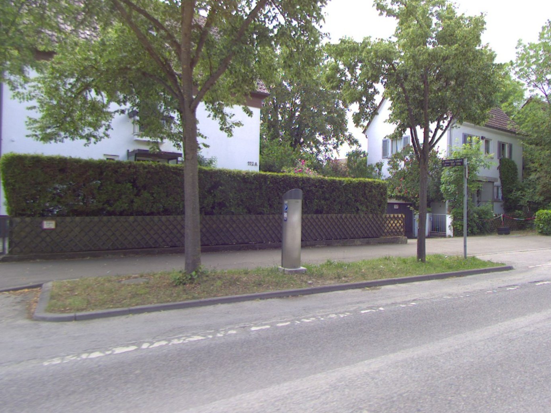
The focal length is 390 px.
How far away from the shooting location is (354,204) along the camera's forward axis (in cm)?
1466

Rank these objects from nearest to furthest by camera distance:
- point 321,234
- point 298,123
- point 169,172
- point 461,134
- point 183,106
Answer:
point 183,106 → point 169,172 → point 321,234 → point 461,134 → point 298,123

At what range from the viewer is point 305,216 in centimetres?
1286

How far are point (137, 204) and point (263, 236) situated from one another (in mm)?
3767

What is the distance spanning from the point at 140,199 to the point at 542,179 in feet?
85.9

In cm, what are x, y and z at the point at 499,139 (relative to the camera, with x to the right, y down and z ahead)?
(1597, -460, 2709)

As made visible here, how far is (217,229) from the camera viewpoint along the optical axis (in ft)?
38.0

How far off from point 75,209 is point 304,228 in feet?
21.4

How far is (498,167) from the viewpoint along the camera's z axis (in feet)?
87.3

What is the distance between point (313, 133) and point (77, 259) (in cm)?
2158

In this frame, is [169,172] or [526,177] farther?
[526,177]

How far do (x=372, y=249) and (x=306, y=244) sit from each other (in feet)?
6.89

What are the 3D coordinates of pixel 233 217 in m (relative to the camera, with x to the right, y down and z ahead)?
(-1.23, 0.30, 11.72)

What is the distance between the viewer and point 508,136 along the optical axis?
90.4ft

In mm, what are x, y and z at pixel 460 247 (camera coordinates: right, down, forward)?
(6528, 1396, 13548)

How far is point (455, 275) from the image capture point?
8367 millimetres

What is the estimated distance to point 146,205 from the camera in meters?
10.6

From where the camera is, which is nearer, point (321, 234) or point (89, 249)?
point (89, 249)

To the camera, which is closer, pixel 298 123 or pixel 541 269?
pixel 541 269

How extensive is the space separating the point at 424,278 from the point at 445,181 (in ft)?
56.1

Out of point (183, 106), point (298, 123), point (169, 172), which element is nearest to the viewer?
point (183, 106)

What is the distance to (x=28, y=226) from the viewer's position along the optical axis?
31.0 feet

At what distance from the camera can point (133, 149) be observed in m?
14.4
